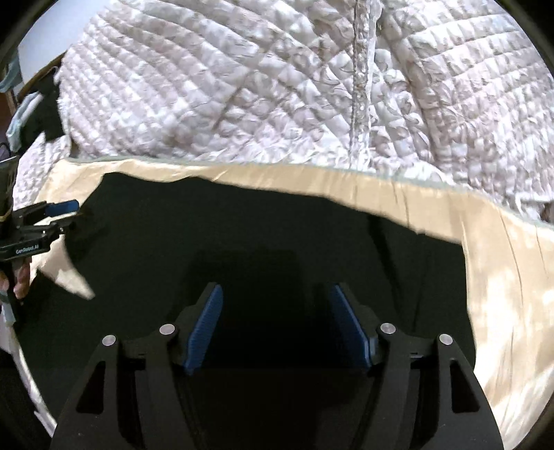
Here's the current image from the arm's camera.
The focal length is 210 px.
### If you measured from the camera, would the point at column 195, row 340 or the cloth seen at column 277, row 242 be closer?
[A] the point at column 195, row 340
[B] the cloth seen at column 277, row 242
[A] the point at column 195, row 340

### between the point at column 404, row 279 and the point at column 331, row 88 which is further from camera
[A] the point at column 331, row 88
[B] the point at column 404, row 279
[A] the point at column 331, row 88

### From this vantage point, how far off is the point at column 435, row 133?
[A] 5.1 inches
[B] 8.3 inches
[C] 22.3 inches
[D] 13.6 inches
[B] 8.3 inches

### How far into the scene is the point at column 393, row 263, counting from the camera?
[A] 5.9 inches
[B] 8.6 inches
[A] 5.9 inches

